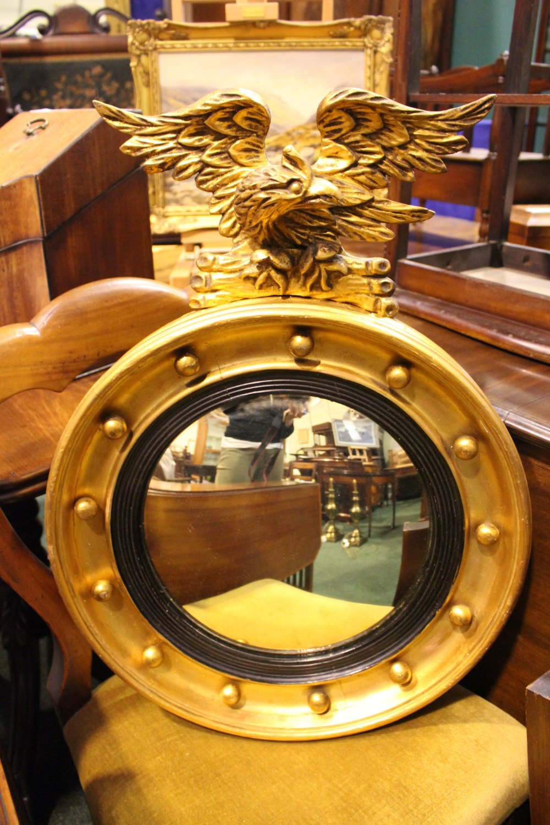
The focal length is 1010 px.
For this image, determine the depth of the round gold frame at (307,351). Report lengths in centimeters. 103.2 centimeters
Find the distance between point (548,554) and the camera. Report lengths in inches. 43.6 inches
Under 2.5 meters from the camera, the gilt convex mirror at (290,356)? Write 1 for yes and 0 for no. 1
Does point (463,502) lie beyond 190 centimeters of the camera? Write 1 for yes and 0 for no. 0
